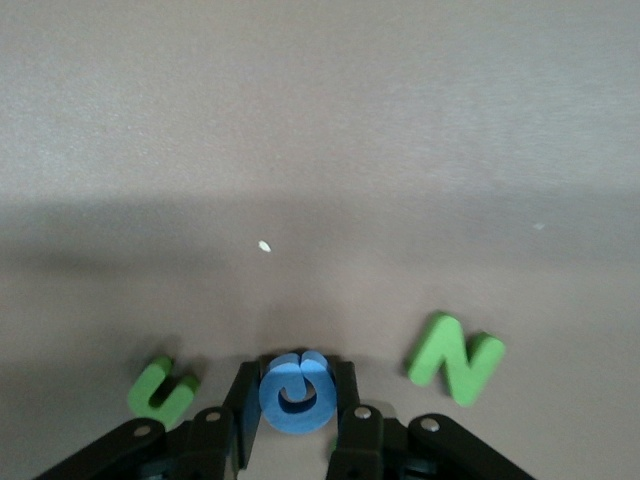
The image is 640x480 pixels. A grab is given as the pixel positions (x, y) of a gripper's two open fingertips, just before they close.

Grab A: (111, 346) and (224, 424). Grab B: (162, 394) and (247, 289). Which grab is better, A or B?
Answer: A

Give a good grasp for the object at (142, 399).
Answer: [[121, 357], [210, 420]]

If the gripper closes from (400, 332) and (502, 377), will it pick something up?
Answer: Yes

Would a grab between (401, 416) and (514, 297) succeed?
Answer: Yes

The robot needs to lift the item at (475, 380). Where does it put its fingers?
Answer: [[395, 328], [506, 381]]

